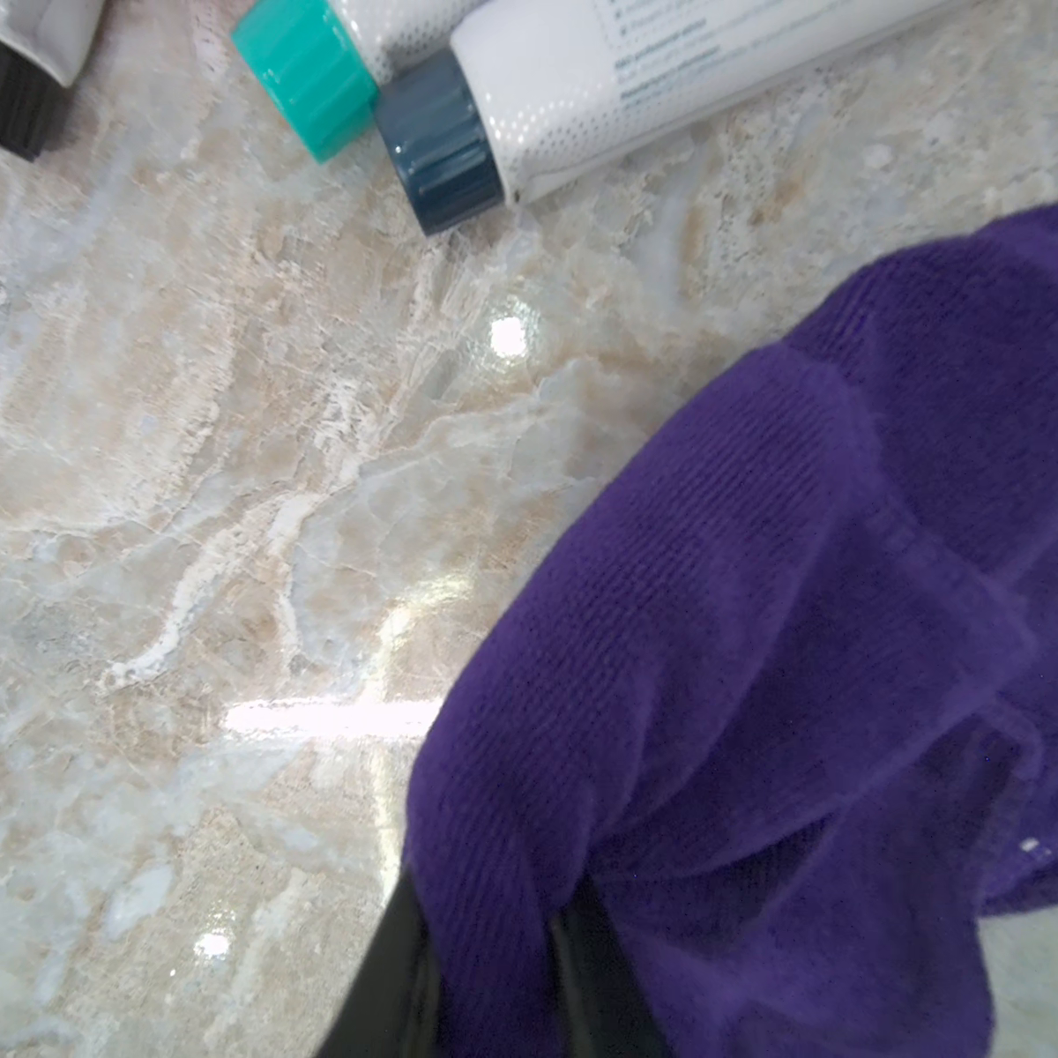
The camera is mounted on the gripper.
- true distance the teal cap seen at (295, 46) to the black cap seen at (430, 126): 3.1 centimeters
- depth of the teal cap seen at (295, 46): 11.6 centimeters
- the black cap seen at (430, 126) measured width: 1.9 centimeters
